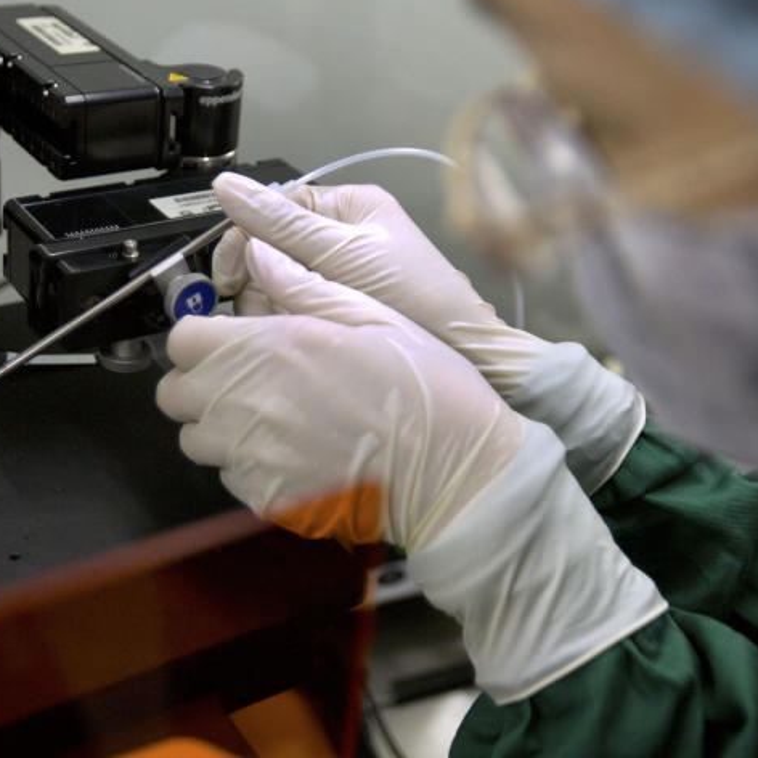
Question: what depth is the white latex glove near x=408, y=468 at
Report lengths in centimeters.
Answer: 48.9 centimeters

